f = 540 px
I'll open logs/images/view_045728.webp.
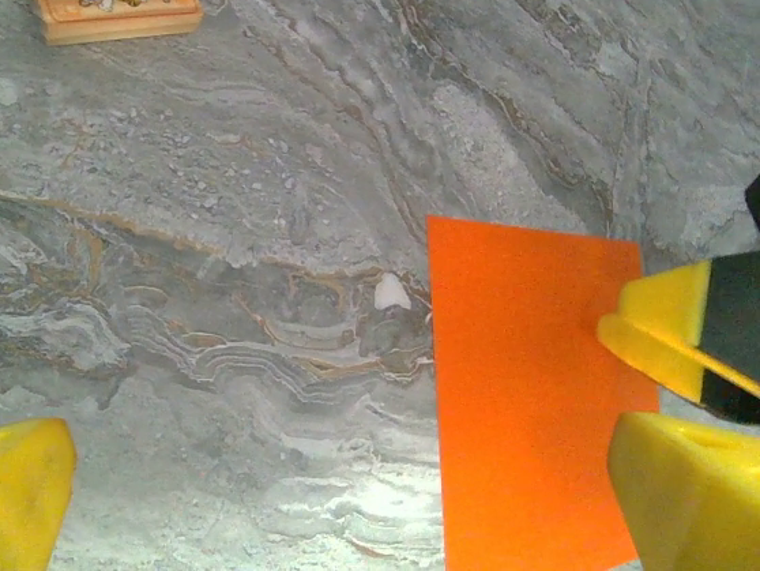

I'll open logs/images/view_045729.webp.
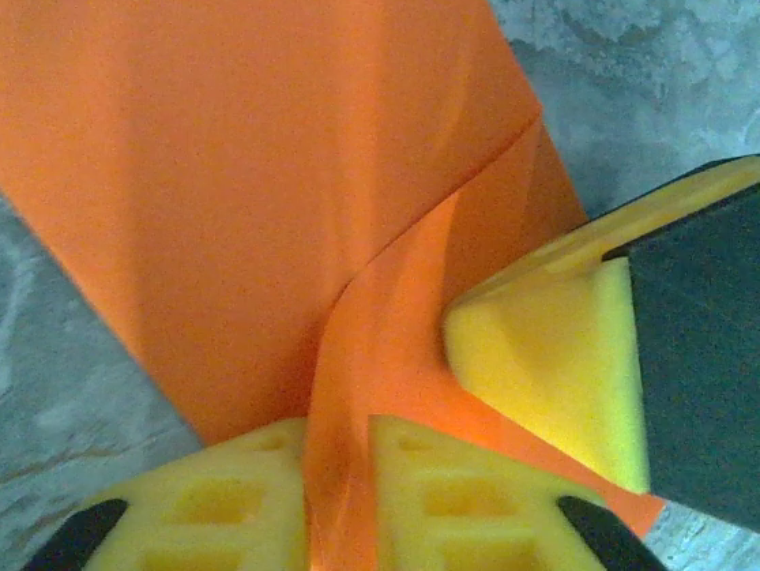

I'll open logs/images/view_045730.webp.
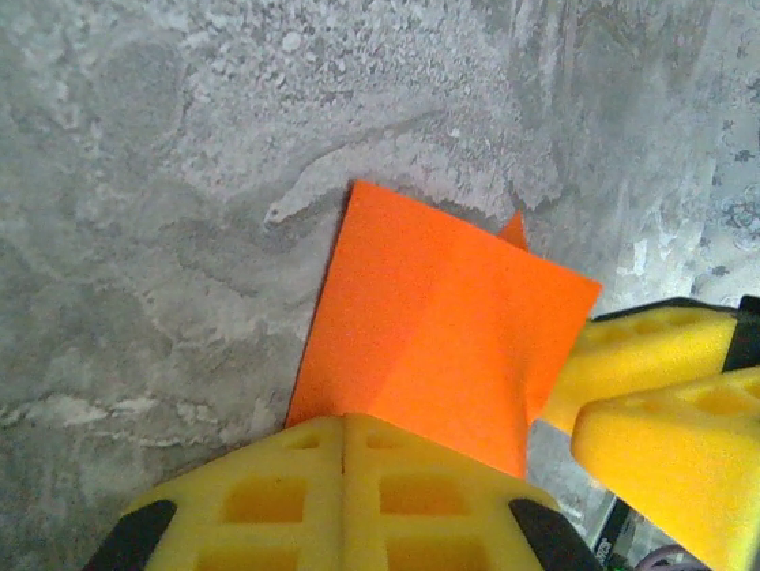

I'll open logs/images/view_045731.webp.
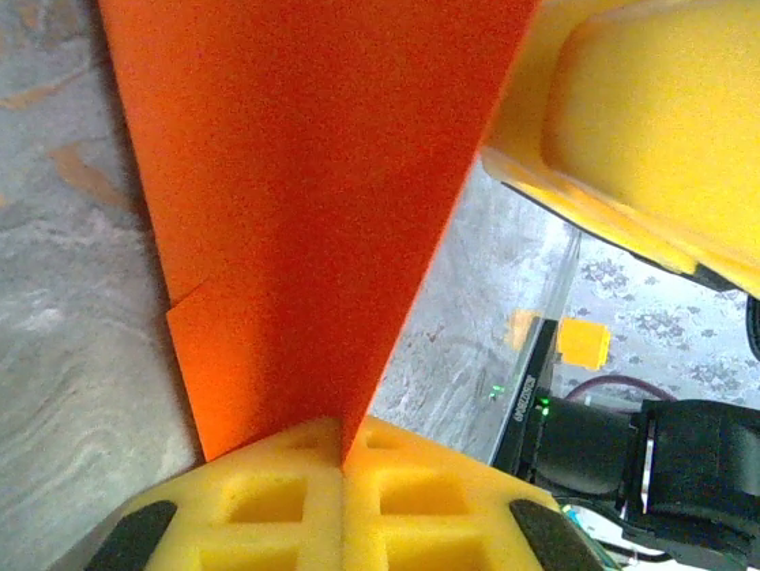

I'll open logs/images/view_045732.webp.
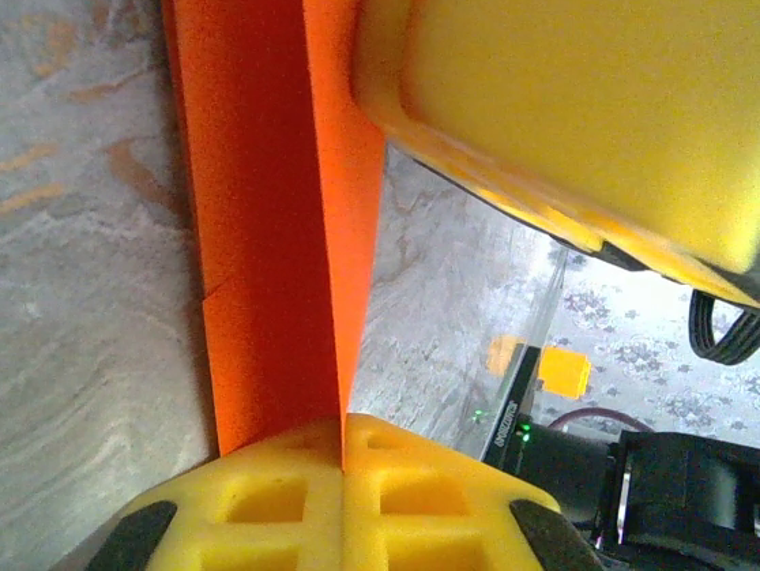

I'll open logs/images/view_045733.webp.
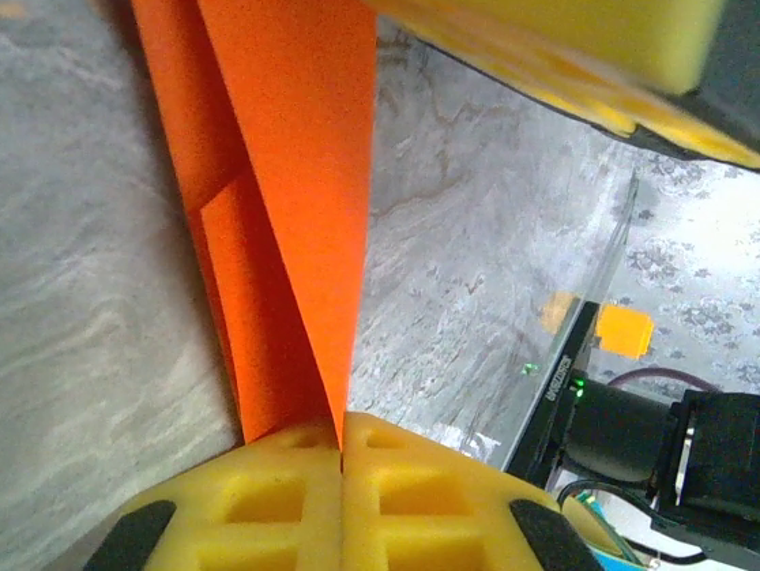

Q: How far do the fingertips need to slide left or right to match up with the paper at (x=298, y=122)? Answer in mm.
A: 5 mm to the left
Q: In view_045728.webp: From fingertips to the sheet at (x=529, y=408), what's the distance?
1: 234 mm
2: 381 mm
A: 1
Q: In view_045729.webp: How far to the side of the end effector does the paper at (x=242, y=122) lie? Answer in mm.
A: 16 mm to the left
